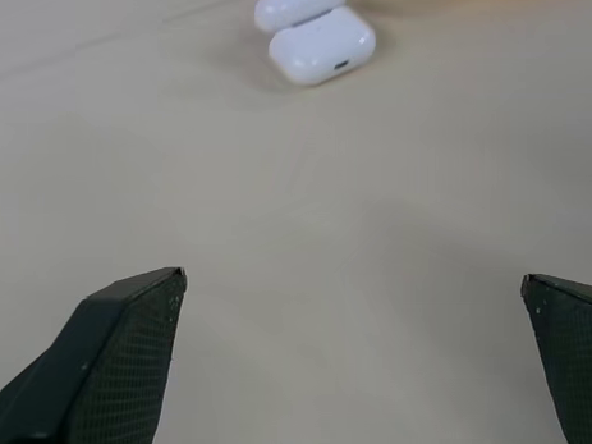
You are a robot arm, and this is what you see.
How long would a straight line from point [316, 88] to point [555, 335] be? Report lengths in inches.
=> Best guess: 7.6in.
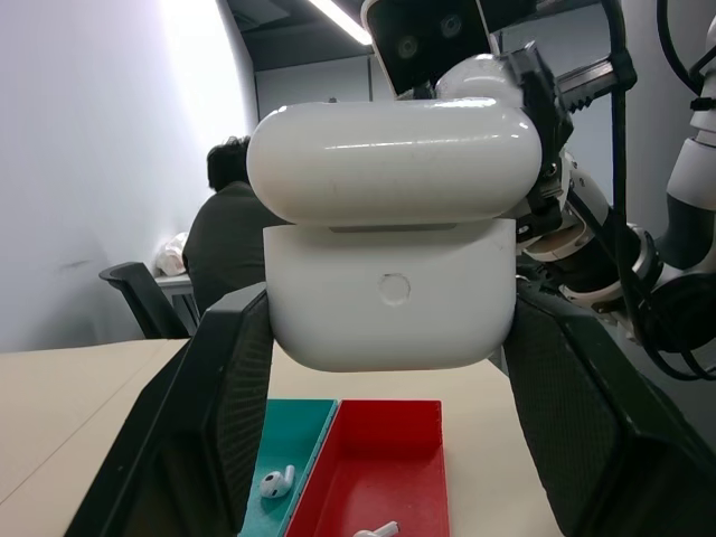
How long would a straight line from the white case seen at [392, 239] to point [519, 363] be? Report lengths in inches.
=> Best guess: 1.4in.
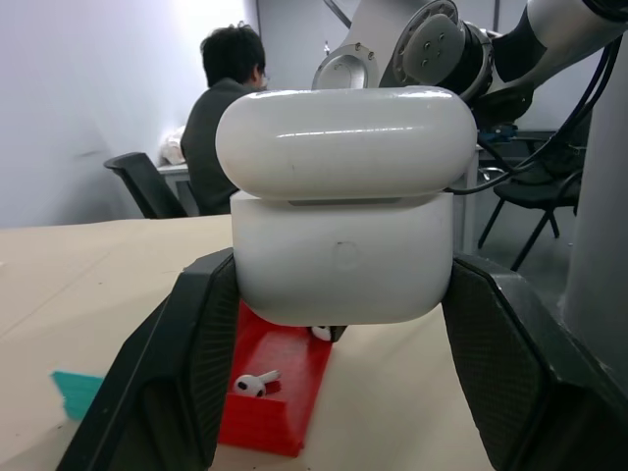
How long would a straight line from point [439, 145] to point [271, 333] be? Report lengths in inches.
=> Best guess: 10.7in.
